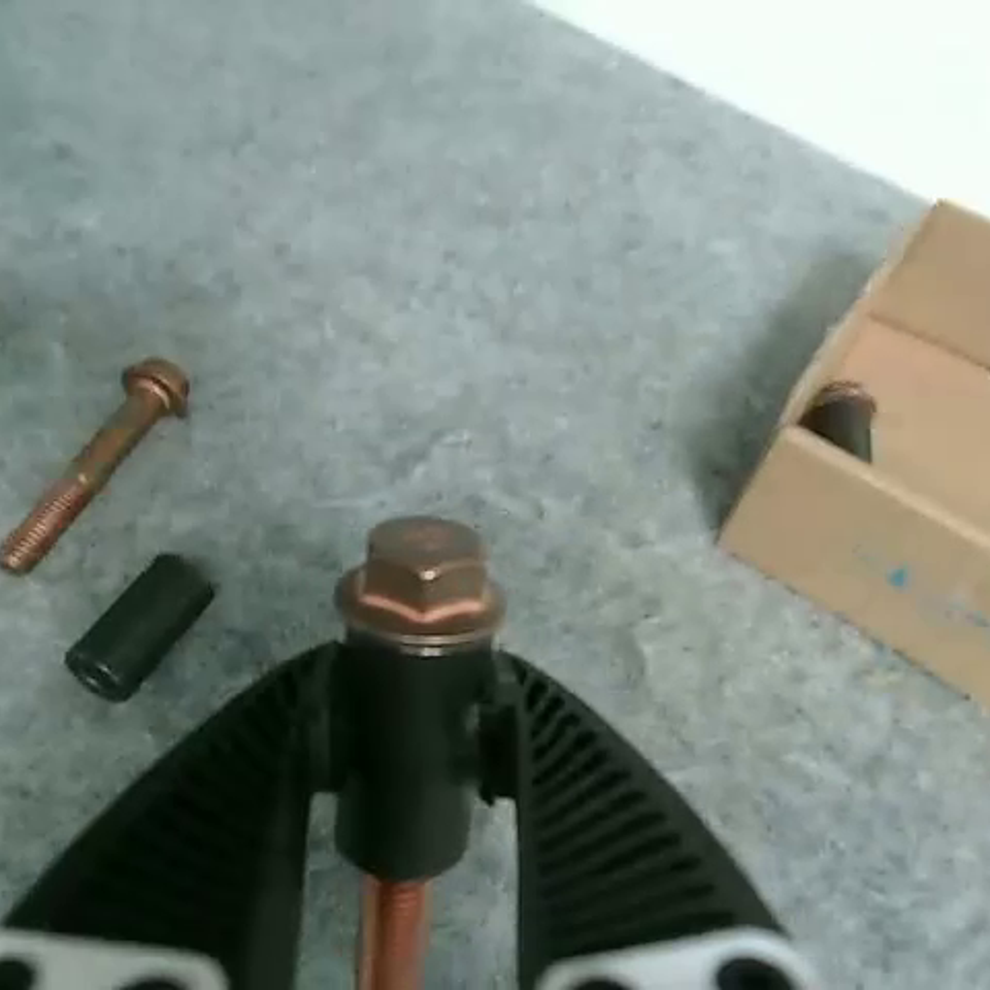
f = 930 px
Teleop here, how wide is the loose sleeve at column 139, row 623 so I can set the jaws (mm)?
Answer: 18
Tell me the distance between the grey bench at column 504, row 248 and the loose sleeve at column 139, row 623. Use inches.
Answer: 8.1
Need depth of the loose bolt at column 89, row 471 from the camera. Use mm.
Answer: 250
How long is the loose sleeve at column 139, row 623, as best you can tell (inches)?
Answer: 1.5
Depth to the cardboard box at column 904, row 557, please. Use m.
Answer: 0.238
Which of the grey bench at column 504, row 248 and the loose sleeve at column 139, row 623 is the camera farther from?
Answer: grey bench
